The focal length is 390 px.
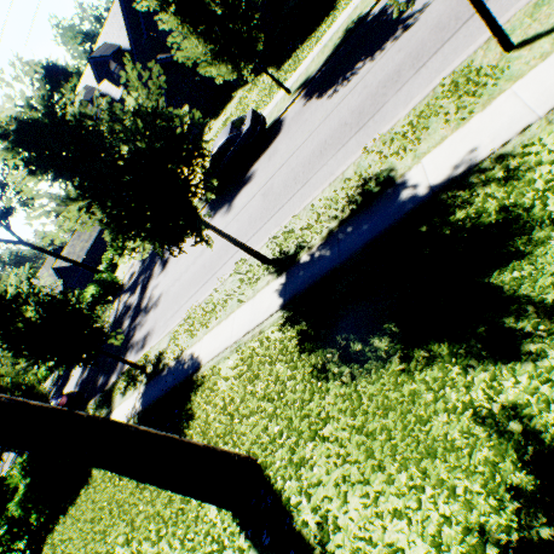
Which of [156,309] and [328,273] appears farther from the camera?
[156,309]

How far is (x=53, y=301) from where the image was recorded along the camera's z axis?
1318 cm

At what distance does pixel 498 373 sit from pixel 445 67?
291 inches

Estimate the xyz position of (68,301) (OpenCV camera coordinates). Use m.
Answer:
(-7.16, 0.84, 13.44)

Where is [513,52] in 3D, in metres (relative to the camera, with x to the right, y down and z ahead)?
(4.14, -3.93, 6.67)

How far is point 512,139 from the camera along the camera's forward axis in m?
5.75

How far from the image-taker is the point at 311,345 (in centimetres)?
724

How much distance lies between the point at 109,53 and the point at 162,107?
32.3 m

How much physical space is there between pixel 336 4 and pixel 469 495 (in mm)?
22477

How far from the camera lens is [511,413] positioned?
12.0 ft

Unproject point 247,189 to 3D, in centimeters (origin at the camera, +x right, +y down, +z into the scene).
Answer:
(-126, -377, 1656)

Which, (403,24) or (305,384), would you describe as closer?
(305,384)

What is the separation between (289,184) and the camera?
502 inches

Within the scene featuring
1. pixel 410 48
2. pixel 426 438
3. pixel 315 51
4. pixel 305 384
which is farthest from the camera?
pixel 315 51

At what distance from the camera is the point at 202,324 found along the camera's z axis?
12.6m

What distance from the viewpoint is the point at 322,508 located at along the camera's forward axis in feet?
15.9

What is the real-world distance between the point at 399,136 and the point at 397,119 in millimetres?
847

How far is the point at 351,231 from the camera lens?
26.7 ft

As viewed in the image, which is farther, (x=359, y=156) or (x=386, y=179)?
(x=359, y=156)

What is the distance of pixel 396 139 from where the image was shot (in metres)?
8.45

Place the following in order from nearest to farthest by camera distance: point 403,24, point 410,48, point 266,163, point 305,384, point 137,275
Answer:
point 305,384 → point 410,48 → point 403,24 → point 266,163 → point 137,275

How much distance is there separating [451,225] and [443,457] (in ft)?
11.3

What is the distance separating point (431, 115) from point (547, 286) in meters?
5.06
